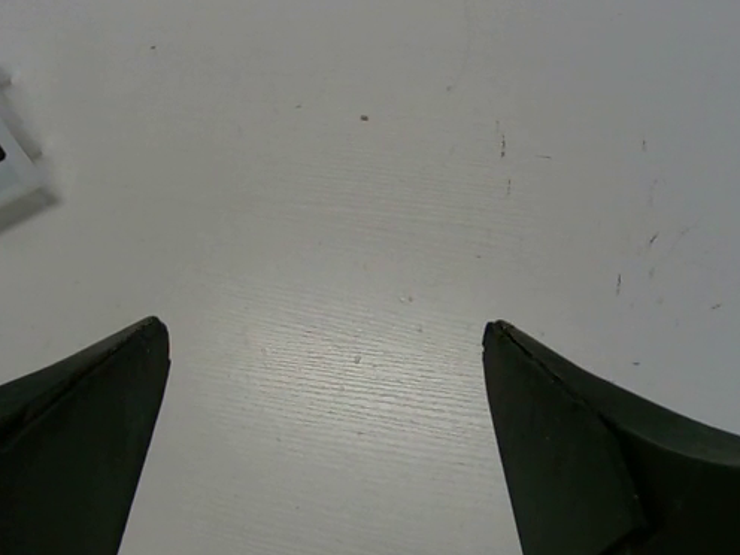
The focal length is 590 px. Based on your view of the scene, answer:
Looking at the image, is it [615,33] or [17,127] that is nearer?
[17,127]

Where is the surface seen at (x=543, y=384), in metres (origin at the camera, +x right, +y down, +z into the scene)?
(0.031, 0.019, 0.107)

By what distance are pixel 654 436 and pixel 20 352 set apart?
0.443 meters

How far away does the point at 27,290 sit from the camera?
16.90 inches

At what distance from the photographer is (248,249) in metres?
0.432

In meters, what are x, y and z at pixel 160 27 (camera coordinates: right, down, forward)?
(-0.191, -0.228, 0.519)

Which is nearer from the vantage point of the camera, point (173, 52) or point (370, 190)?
point (370, 190)

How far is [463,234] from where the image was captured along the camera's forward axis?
428 mm

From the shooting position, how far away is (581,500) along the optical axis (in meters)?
0.091

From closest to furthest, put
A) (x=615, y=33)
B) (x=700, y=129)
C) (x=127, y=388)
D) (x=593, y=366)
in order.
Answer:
(x=127, y=388), (x=593, y=366), (x=700, y=129), (x=615, y=33)

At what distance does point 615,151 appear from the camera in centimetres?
44.7

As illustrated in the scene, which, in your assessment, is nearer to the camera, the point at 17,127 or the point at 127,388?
the point at 127,388

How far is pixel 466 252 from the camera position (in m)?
0.422

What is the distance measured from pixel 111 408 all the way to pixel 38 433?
27mm

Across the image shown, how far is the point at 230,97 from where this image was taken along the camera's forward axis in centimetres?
48.6

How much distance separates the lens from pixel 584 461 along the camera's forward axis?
90 mm

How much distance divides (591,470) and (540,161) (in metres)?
0.391

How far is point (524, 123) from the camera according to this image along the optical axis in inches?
18.14

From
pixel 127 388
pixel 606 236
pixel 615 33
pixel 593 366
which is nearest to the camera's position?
pixel 127 388

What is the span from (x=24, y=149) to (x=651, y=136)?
1.606ft

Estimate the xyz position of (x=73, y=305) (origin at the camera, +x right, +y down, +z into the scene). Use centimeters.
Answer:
(-21.9, 2.0, 42.3)

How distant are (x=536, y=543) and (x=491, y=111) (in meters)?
0.405

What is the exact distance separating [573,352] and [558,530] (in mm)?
310
